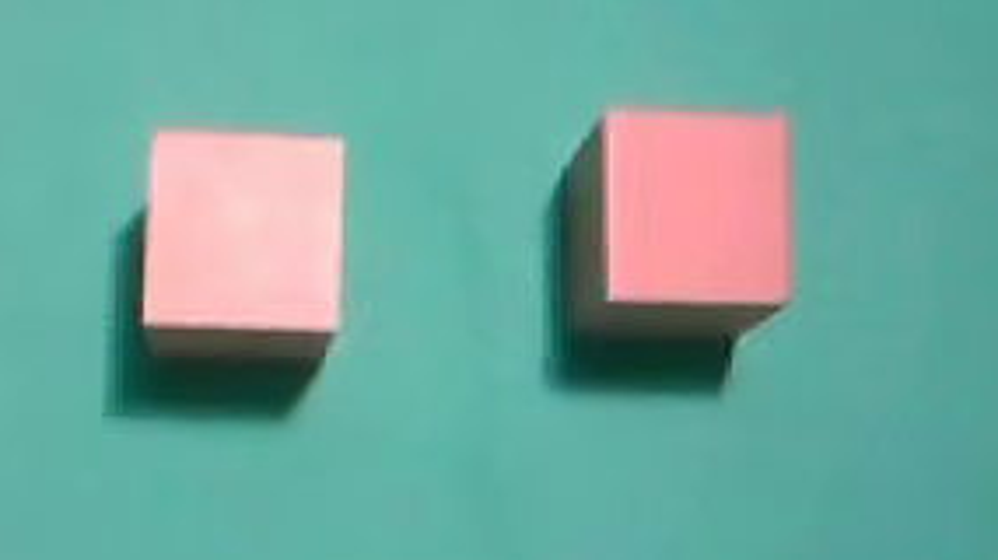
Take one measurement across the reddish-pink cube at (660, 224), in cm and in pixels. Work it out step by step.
Physical size ≈ 3.6 cm
Opposite edges: (569, 224), (789, 224)
Size in pixels = 789 - 569 = 220 px
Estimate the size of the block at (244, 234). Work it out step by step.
Physical size ≈ 3.7 cm
Opposite edges: (238, 359), (249, 135)
Size in pixels = sqrt((249 - 238)^2 + (359 - 135)^2) = 224 px
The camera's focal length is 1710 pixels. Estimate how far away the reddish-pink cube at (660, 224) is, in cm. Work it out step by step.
Depth = focal length * physical size / size in pixels = 1710 * 3.6 / 220 = 28.0 cm
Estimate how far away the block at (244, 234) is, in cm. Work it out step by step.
Depth = focal length * physical size / size in pixels = 1710 * 3.7 / 224 = 28.2 cm
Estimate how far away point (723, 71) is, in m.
0.309
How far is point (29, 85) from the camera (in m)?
0.301
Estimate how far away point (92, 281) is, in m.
0.295
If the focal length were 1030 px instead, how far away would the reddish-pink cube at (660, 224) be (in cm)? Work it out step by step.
Depth = focal length * physical size / size in pixels = 1030 * 3.6 / 220 = 16.9 cm
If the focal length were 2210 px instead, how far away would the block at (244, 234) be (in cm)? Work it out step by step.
Depth = focal length * physical size / size in pixels = 2210 * 3.7 / 224 = 36.5 cm
